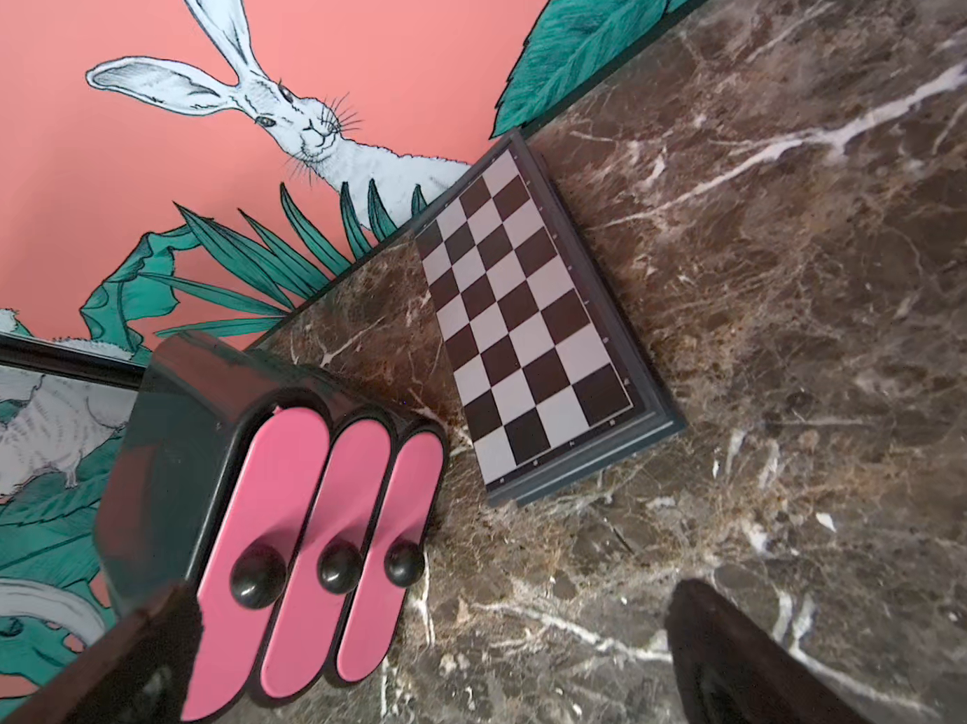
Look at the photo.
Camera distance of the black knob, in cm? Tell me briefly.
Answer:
I'd estimate 26.8 cm.
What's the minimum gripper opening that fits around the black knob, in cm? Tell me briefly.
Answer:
That'd be about 3.1 cm.
